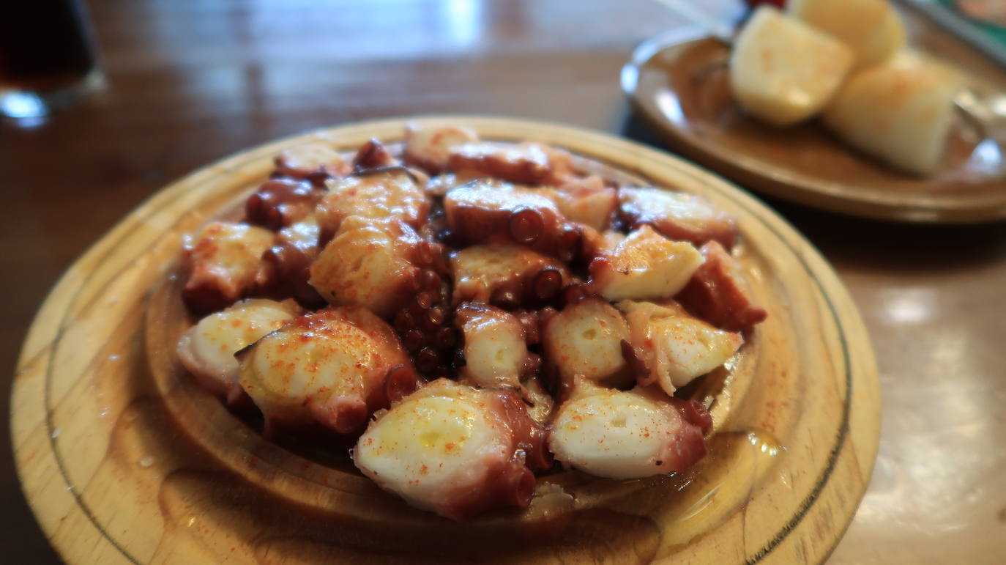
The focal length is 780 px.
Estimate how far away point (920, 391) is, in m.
0.244
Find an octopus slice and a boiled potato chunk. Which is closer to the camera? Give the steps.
Octopus slice: pixel (456, 449), depth ≈ 15.8 cm
Boiled potato chunk: pixel (898, 112), depth ≈ 32.1 cm
Comparison: 15.8 < 32.1
Closer: octopus slice
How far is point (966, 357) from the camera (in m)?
0.257
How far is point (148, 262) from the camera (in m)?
0.227
